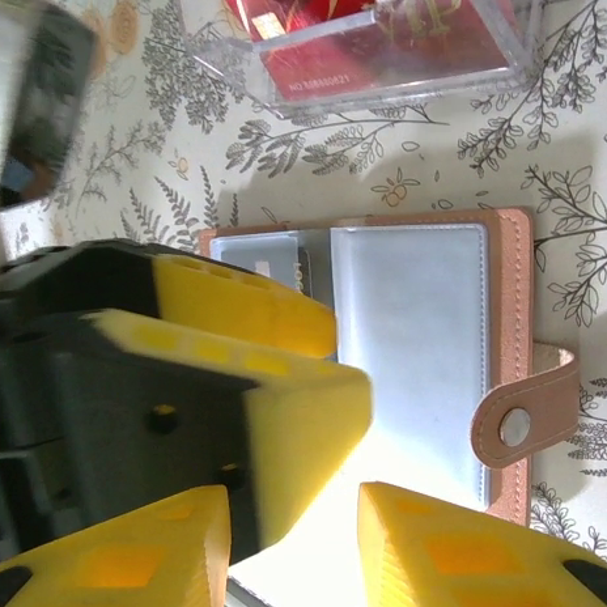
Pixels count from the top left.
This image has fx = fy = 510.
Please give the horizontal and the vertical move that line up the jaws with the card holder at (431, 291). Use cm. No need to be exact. right 5cm, up 1cm
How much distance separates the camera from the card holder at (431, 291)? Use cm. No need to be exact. 17cm
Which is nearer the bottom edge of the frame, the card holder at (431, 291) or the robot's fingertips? the robot's fingertips
